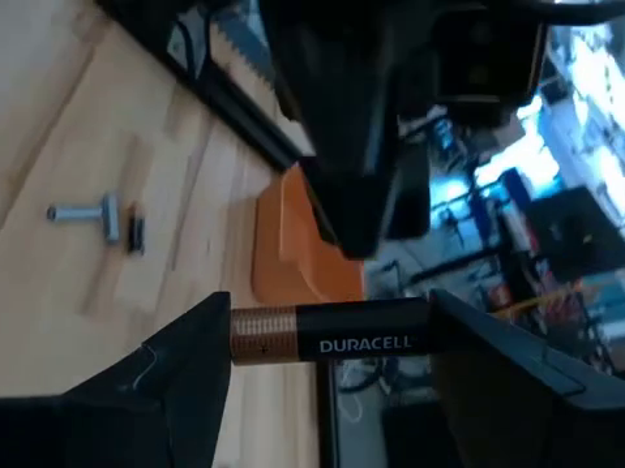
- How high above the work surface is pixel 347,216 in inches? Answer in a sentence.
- Its height is 9.4 in.
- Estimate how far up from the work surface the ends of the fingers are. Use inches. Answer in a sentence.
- The drop is 9.4 in.
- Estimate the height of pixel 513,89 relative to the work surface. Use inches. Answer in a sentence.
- It's 11.9 in up.
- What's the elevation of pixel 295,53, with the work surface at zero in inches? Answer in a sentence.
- It's 9.8 in up.
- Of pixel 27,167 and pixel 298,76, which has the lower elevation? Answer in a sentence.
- Pixel 27,167 is lower.
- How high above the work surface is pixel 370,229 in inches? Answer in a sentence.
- Its height is 9.6 in.
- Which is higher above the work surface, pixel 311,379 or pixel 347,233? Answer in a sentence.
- Pixel 347,233 is higher.
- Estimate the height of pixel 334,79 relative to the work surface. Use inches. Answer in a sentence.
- Its height is 10.1 in.
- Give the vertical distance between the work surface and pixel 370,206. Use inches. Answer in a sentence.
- It's 9.7 in up.
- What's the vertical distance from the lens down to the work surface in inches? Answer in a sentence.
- It's 11.4 in up.
